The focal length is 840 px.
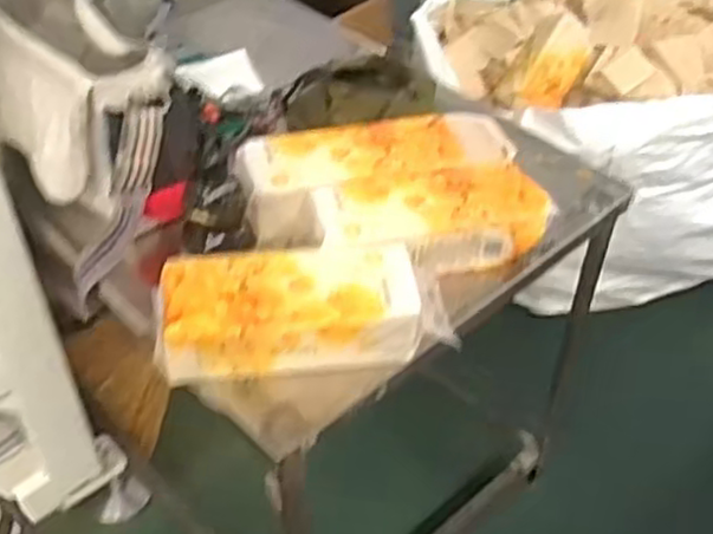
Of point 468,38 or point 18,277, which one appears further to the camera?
point 468,38

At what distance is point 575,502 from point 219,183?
110.2 centimetres

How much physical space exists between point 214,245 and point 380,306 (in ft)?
0.900

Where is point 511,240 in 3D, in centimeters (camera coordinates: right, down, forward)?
(21.3, -3.7, 115.9)

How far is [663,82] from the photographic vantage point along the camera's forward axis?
226.8 centimetres

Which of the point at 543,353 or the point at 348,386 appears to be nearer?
the point at 348,386

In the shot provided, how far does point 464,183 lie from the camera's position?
3.929 feet

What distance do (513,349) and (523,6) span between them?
0.952 m

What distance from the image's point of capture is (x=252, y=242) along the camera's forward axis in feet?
3.770

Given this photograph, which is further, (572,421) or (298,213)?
(572,421)

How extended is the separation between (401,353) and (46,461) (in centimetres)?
89.1

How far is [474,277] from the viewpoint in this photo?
3.873 feet

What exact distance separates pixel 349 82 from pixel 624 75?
3.633 ft

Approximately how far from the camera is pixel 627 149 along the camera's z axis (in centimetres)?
192.3

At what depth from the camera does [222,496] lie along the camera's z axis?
209.6 cm

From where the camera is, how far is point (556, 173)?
53.96 inches

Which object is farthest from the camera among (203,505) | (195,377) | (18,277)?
(203,505)

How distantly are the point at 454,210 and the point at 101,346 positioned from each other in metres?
1.129

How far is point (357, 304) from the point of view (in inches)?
40.13

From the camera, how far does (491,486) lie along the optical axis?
5.842ft

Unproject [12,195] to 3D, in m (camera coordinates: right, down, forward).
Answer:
(-0.523, -0.109, 1.281)

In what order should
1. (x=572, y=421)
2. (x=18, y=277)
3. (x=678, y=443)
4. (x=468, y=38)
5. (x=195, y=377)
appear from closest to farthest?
1. (x=195, y=377)
2. (x=18, y=277)
3. (x=678, y=443)
4. (x=572, y=421)
5. (x=468, y=38)

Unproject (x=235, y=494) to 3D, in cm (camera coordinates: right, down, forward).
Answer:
(-29.9, 56.5, 209.2)
